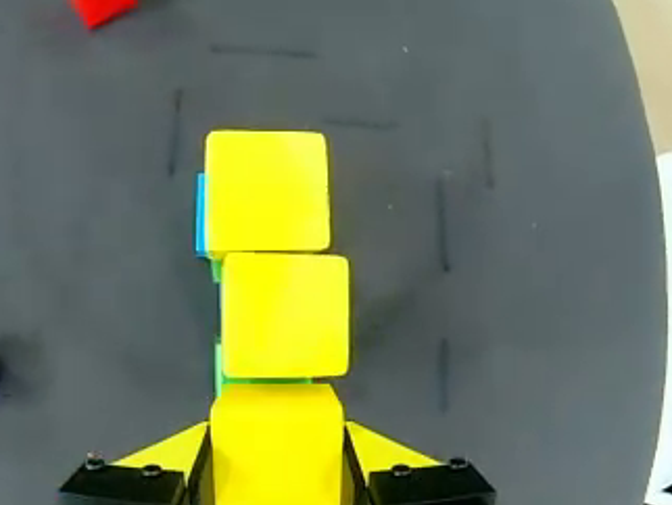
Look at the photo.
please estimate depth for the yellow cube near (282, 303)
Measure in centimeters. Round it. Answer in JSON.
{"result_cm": 10}
